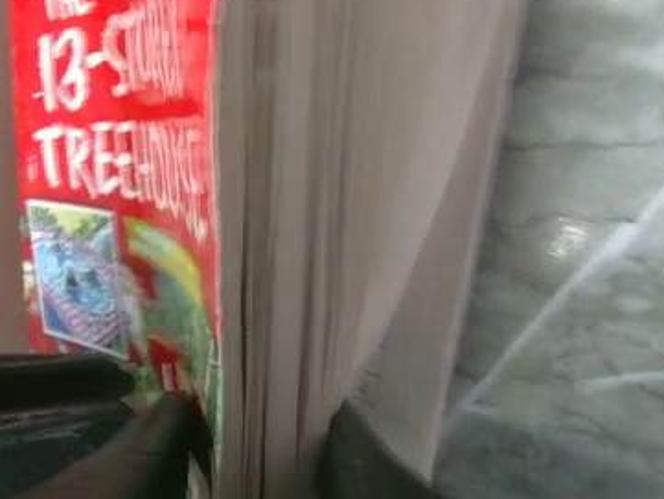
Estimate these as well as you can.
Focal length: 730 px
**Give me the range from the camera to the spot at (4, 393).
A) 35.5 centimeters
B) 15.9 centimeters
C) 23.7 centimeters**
B)

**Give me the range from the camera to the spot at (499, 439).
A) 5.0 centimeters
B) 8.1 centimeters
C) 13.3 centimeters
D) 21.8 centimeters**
C)

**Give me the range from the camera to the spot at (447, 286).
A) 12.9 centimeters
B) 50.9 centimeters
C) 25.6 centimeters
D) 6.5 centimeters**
A)

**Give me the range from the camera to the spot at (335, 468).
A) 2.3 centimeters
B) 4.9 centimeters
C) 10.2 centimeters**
C)

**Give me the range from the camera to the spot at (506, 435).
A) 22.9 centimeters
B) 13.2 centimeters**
B)

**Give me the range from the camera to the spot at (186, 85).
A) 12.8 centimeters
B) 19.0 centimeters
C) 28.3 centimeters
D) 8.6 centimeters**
A)

